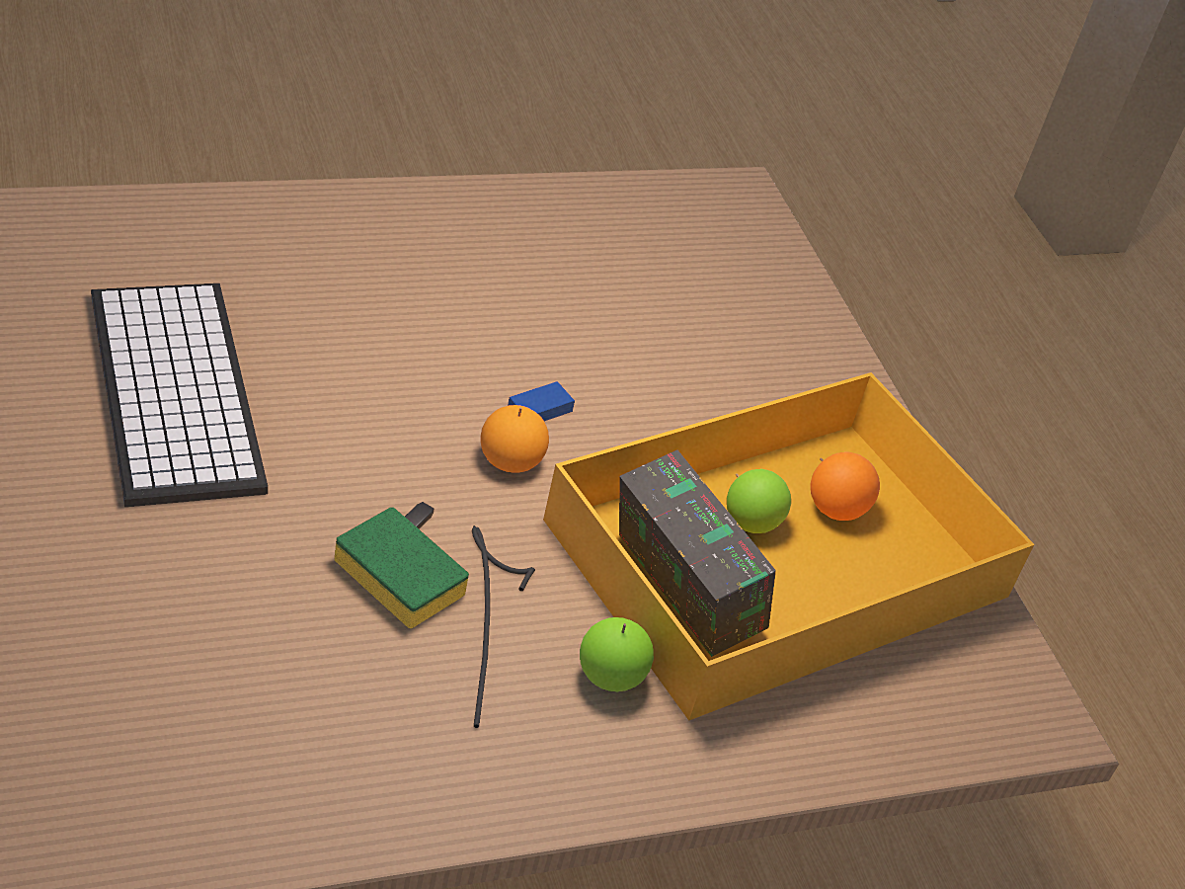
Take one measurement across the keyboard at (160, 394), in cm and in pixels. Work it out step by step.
True size: about 13.0 cm
Endpoints: (108, 403), (242, 382)
Size in the image = sqrt((242 - 108)^2 + (403 - 382)^2) = 136 px
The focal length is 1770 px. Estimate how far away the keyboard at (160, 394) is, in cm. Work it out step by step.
Distance from the camera = focal length * true size / size in the image = 1770 * 13.0 / 136 = 169.2 cm
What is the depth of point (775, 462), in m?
1.80
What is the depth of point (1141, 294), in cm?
324.8
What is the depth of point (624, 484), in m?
1.62
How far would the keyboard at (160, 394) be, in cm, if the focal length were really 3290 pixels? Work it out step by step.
Distance from the camera = focal length * true size / size in the image = 3290 * 13.0 / 136 = 314.5 cm
